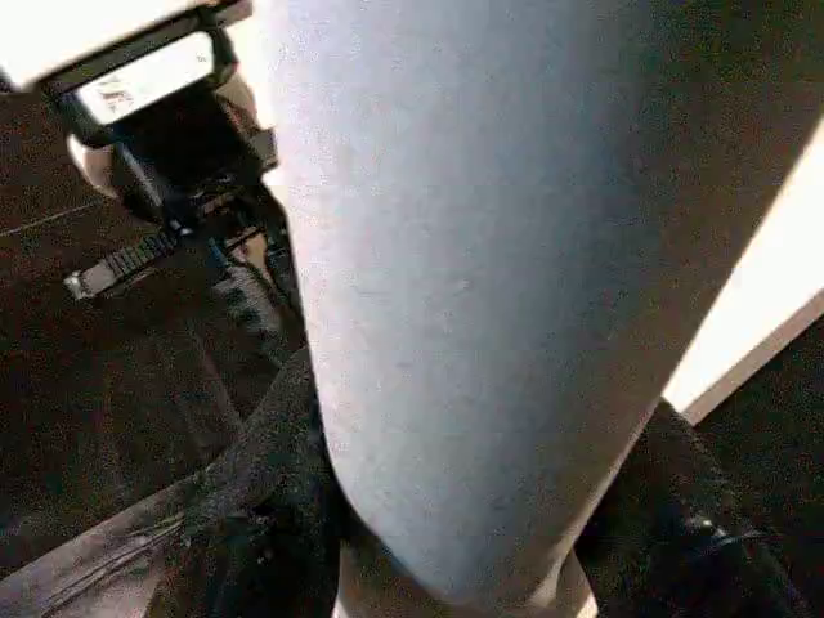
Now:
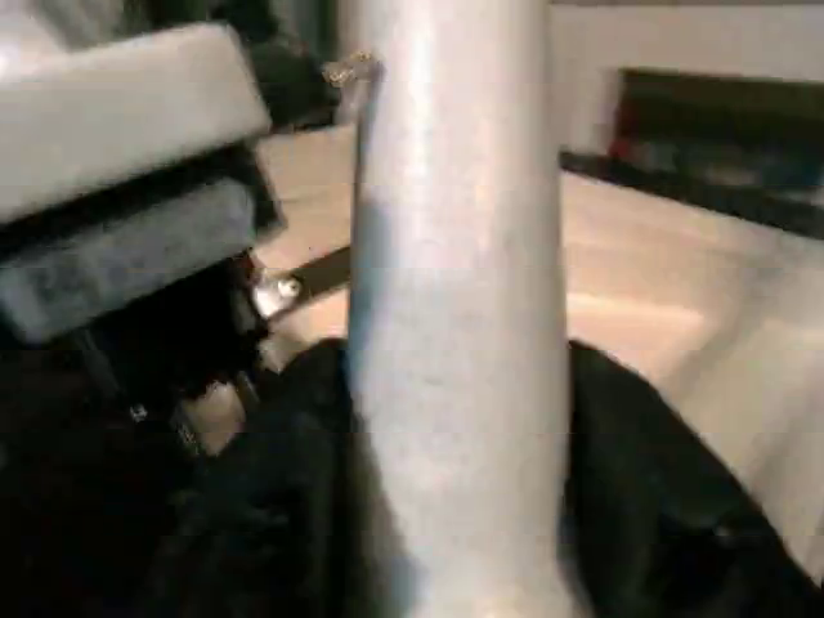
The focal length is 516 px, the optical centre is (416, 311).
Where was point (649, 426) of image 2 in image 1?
on the gripper
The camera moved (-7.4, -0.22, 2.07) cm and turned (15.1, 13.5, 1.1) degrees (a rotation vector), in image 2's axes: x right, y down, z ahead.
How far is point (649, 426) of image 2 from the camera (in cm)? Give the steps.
Match in image 1: it moves with the camera, so can't triangulate
Depth by eye ≈ 7.4 cm
